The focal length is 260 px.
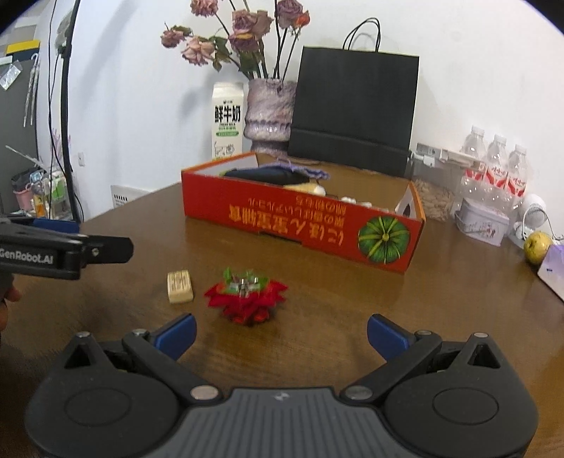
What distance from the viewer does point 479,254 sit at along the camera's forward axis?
361 mm

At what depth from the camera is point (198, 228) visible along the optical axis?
13.92 inches

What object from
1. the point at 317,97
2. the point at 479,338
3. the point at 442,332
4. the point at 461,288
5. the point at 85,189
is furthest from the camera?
the point at 85,189

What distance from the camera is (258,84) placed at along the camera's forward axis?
1.602 ft

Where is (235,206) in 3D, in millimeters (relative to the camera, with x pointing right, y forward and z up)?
(-62, 337, 63)

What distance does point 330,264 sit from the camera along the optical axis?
29.6 centimetres

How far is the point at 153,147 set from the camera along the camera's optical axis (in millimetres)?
862

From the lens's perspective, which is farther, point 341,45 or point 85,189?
point 85,189

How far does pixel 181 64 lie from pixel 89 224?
67.2 cm

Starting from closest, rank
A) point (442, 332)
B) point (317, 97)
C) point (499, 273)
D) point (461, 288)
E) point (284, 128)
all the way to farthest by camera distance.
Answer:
point (442, 332) → point (461, 288) → point (499, 273) → point (317, 97) → point (284, 128)

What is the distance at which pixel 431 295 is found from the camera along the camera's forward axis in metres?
0.256

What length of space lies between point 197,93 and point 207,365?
822mm

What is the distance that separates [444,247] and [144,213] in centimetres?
50.0

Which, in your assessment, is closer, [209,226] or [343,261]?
[343,261]

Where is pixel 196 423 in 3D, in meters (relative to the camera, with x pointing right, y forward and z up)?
(-0.018, 0.044, -0.035)

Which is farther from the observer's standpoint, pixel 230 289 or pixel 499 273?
pixel 499 273

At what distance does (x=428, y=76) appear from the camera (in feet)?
1.406

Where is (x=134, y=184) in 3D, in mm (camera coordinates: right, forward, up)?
(-655, 994, 308)

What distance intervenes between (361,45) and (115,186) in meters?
1.181

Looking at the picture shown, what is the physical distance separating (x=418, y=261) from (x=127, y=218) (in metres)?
0.446

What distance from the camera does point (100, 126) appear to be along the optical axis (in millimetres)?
947

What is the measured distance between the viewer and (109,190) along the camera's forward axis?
1.101m

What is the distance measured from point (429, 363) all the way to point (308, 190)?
319 mm
